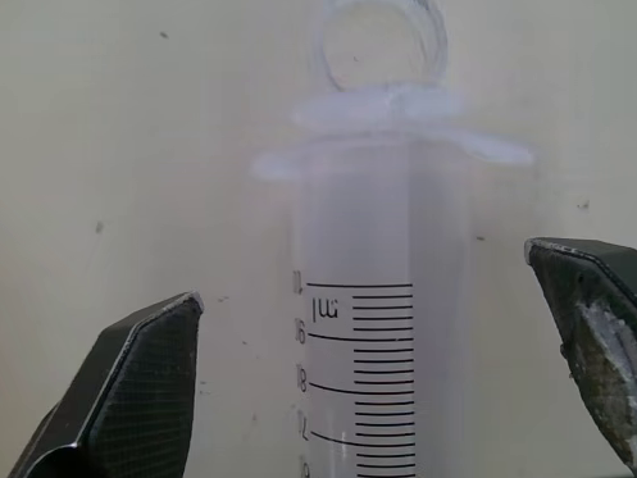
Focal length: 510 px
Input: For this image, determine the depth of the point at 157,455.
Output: ~7.4 cm
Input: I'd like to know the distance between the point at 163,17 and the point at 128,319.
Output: ~8.3 cm
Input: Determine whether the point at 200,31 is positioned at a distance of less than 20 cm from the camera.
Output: yep
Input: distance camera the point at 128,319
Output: ~8.7 cm
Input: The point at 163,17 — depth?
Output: ~13.1 cm
